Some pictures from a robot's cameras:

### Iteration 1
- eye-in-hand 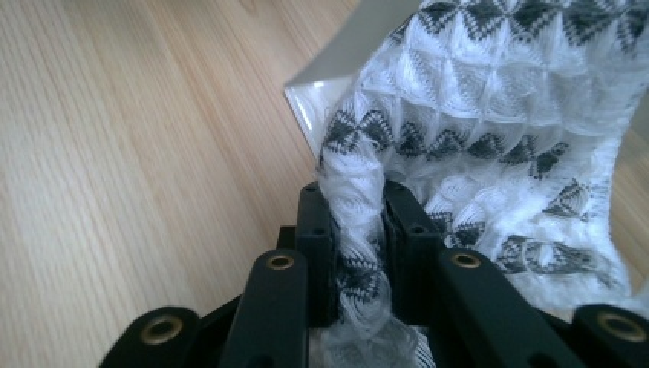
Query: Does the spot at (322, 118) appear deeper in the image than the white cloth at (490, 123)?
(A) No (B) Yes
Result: B

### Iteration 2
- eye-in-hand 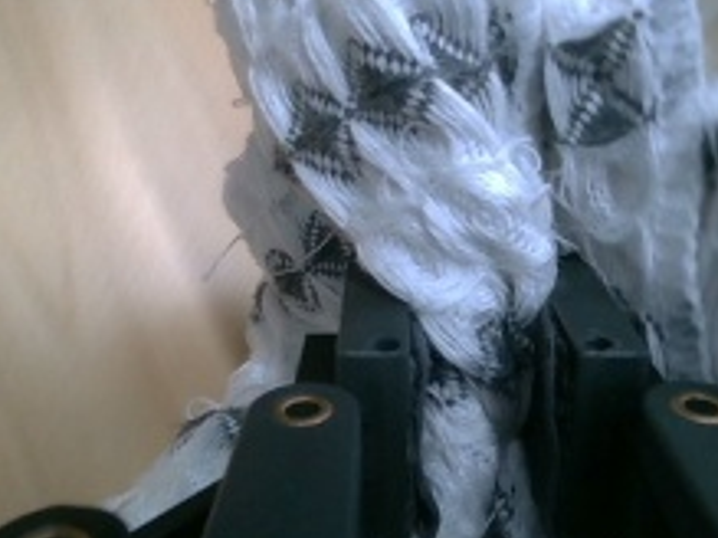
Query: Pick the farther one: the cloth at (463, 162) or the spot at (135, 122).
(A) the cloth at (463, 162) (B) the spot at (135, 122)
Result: B
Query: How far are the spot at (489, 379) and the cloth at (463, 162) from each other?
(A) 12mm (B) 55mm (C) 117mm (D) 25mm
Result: D
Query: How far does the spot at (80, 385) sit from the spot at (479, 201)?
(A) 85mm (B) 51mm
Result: A
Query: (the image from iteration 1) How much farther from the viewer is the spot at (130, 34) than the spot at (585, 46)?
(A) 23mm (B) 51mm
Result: B
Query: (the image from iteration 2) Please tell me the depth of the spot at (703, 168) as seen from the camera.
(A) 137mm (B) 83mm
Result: B
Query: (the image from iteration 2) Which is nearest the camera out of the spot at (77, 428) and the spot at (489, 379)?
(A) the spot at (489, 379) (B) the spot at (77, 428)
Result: A
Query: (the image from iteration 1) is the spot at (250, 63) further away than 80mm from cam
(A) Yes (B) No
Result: A
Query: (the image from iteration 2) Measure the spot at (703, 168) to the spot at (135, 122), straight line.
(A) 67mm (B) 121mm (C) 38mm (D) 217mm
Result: B
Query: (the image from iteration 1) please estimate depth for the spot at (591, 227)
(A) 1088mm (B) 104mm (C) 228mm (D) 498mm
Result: B
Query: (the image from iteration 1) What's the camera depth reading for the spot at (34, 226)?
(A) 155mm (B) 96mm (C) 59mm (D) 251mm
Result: B
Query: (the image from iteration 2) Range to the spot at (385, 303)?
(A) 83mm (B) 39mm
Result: A
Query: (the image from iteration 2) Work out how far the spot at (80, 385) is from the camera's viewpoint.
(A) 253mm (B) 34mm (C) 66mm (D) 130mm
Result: D
